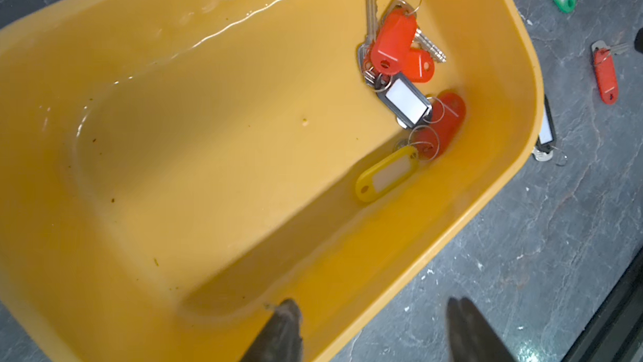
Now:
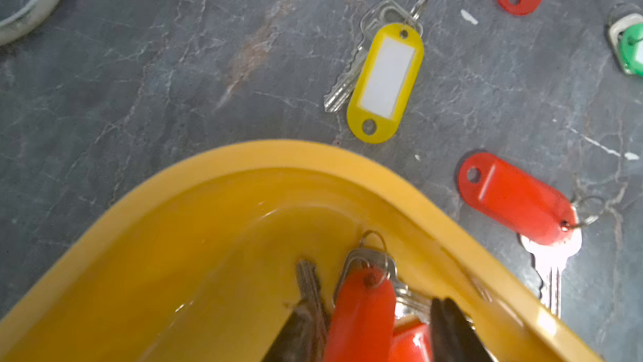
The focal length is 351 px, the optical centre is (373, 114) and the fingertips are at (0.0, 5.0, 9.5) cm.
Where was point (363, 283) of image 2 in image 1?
[402, 12]
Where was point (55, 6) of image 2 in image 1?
out of view
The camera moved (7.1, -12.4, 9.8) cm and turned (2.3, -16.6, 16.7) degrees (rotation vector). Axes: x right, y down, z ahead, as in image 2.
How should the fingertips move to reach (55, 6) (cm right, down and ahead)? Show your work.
In image 1: out of view, so can't triangulate
Depth ≈ 14.1 cm
Right of the camera ≈ -12.9 cm
Down from the camera ≈ -4.1 cm
Offset = (right, down, depth) - fingertips = (-12.9, -4.1, 14.1) - (0.0, 5.0, 9.5) = (-12.9, -9.1, 4.6) cm
Between the fingers? no
